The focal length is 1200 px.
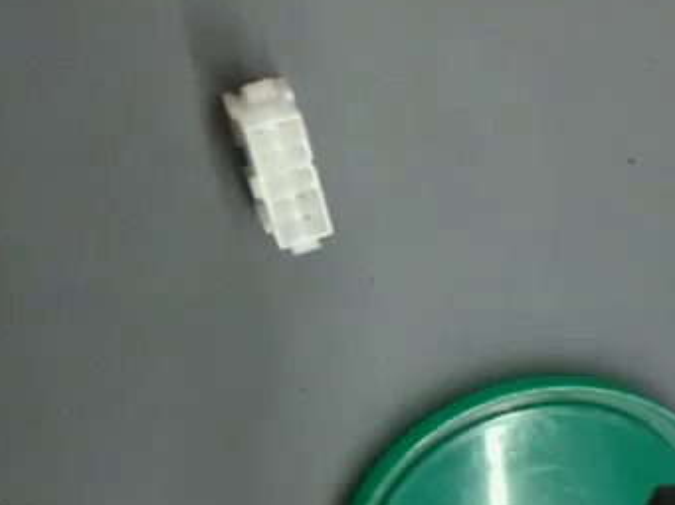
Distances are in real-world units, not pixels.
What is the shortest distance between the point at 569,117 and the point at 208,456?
94 millimetres

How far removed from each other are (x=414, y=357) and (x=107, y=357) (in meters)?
0.059

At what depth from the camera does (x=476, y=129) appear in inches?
8.66

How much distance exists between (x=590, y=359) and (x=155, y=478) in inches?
3.49

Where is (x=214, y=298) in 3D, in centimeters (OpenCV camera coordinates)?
(-2.3, 0.8, 22.2)

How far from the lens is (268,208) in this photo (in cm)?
20.3

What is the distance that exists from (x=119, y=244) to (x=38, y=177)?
19 mm

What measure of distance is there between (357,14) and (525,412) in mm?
85

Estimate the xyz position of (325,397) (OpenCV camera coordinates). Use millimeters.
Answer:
(-2, 28, 233)

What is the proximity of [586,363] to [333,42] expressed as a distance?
0.270 ft

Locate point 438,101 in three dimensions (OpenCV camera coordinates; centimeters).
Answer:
(1.8, -2.7, 21.7)

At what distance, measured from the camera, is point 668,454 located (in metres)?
0.249

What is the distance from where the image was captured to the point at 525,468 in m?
0.244

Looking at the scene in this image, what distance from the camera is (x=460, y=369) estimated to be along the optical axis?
23.6 cm

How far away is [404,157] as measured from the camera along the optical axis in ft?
0.719

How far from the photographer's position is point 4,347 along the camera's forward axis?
0.218 meters

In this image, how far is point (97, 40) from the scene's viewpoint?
7.98 inches

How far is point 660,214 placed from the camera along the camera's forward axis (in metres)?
0.232
